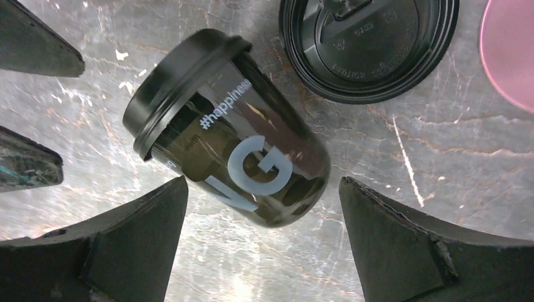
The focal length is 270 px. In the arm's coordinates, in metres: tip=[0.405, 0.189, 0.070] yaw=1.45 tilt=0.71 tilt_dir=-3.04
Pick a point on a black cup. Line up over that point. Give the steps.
Black cup: at (212, 121)
Where the gripper would land: (262, 182)
Error right in the picture: about -0.018 m
Error up in the picture: about 0.035 m
Picture right, in the arm's axes = (cos(yaw), sin(yaw)) = (cos(1.45), sin(1.45)) = (0.121, 0.993)
Picture up, in the arm's axes = (-sin(yaw), cos(yaw)) = (-0.993, 0.121)
Move = error right * picture right + error up * picture up = -0.018 * (0.121, 0.993) + 0.035 * (-0.993, 0.121) = (-0.037, -0.014) m
New position = tip + move = (0.405, 0.189) + (-0.037, -0.014) = (0.368, 0.175) m
Length of the move = sqrt((-0.037)^2 + (-0.014)^2) = 0.040 m
Lined up already (within 0.02 m)? 0.040 >= 0.02, so no
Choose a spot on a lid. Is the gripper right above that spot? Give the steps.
Lid: at (366, 46)
Where the gripper would land: (262, 182)
Error right in the picture: about 0.055 m
Error up in the picture: about 0.075 m
Picture right, in the arm's axes = (cos(yaw), sin(yaw)) = (cos(1.45), sin(1.45)) = (0.121, 0.993)
Picture up, in the arm's axes = (-sin(yaw), cos(yaw)) = (-0.993, 0.121)
Move = error right * picture right + error up * picture up = 0.055 * (0.121, 0.993) + 0.075 * (-0.993, 0.121) = (-0.068, 0.064) m
New position = tip + move = (0.405, 0.189) + (-0.068, 0.064) = (0.337, 0.253) m
Length of the move = sqrt((-0.068)^2 + 0.064^2) = 0.093 m
Lined up (within 0.02 m)? 0.093 >= 0.02, so no
